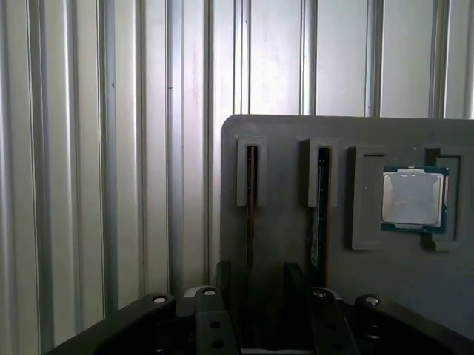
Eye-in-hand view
Question: How far is it from the grey parts tray seen at [424, 270] over to the processor chip seen at [415, 190] in inches?
Answer: Around 2.0 inches

Question: how wide would u say the processor chip is
Measure in inches.
Answer: Around 1.3 inches

Question: Range to the grey parts tray in inches?
Answer: Around 6.8 inches

